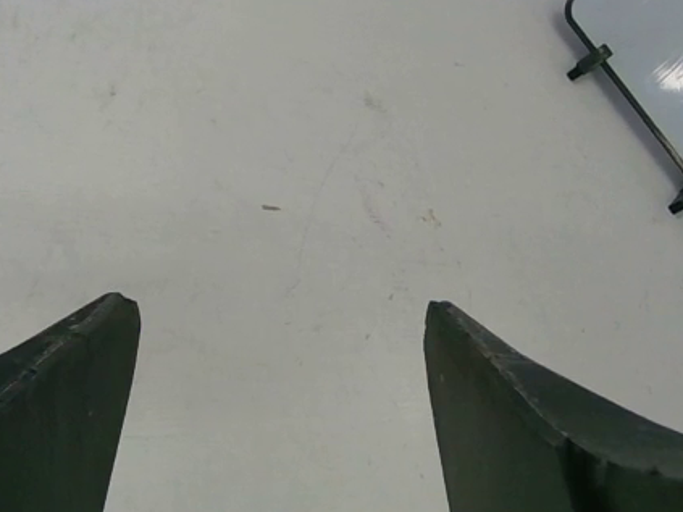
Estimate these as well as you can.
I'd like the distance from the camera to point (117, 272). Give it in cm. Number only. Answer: 39.9
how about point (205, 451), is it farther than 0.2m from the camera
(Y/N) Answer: Y.
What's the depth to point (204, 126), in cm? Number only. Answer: 45.7
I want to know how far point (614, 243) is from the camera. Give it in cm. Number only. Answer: 59.6
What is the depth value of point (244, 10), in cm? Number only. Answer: 50.5
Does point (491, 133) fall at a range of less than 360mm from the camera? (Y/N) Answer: N.
